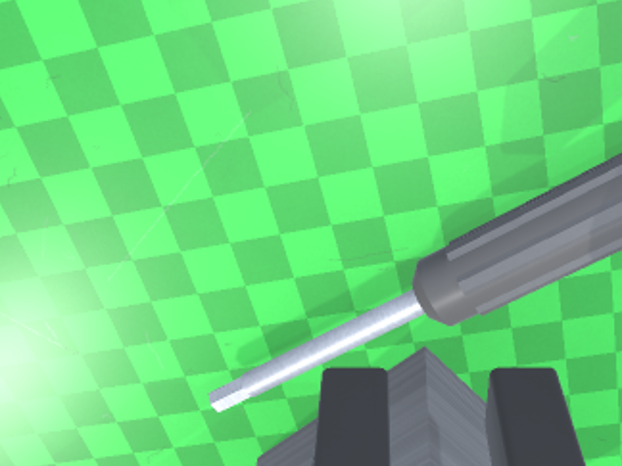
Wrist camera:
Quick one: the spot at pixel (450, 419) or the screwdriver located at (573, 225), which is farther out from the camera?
The spot at pixel (450, 419).
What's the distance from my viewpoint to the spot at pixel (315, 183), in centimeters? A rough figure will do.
16 cm.
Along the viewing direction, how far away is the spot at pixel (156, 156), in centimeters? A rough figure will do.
16 cm.
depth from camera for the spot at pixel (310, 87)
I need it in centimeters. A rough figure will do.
15 cm.
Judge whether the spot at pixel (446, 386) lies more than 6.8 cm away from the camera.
Yes.
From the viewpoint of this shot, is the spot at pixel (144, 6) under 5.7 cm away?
No.
